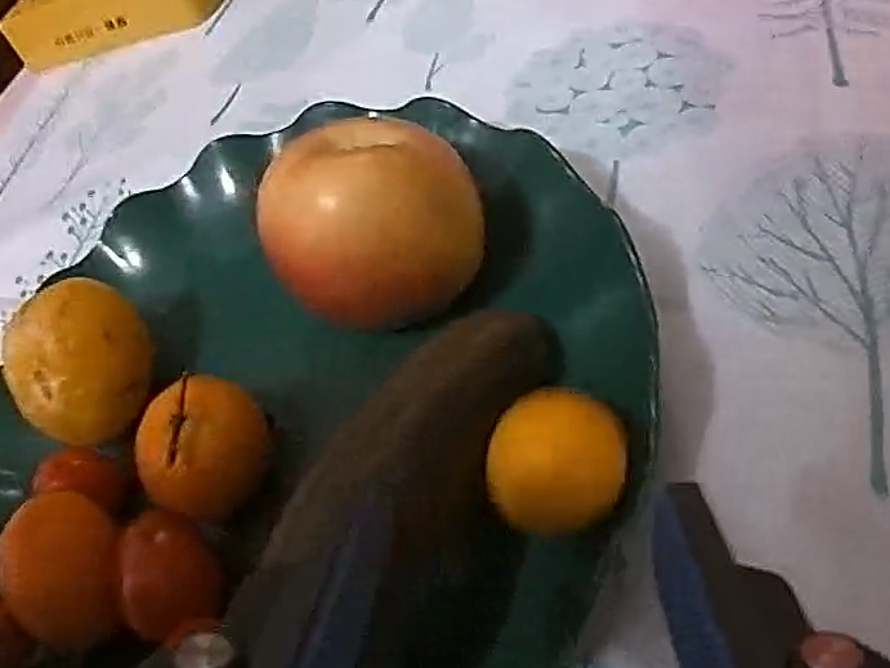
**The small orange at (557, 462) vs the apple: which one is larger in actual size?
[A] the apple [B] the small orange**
[A] the apple

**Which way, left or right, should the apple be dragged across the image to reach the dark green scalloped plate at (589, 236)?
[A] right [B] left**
[A] right

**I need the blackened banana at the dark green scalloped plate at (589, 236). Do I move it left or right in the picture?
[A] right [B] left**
[A] right

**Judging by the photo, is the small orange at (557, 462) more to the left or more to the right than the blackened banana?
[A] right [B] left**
[A] right

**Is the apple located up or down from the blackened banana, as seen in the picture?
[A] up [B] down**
[A] up

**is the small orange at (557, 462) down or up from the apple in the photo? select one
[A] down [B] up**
[A] down

